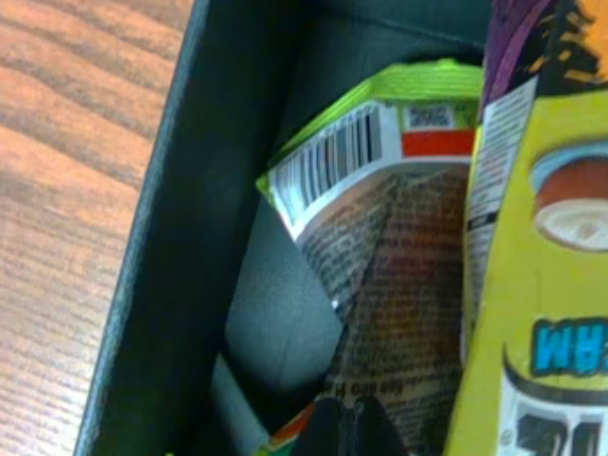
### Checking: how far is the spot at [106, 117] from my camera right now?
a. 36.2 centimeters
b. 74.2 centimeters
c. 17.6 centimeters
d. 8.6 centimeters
c.

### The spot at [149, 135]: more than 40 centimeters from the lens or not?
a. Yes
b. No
b.

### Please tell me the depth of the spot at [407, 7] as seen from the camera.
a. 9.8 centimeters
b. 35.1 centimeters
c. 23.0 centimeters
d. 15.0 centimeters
d.

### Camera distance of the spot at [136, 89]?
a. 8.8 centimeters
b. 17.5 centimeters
b.

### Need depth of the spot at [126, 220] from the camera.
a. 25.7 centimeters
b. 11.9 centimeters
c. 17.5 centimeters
c.

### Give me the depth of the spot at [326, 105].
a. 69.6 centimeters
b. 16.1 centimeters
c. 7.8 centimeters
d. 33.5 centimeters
b.

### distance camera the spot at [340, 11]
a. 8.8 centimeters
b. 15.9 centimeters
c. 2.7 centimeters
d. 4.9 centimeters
b.

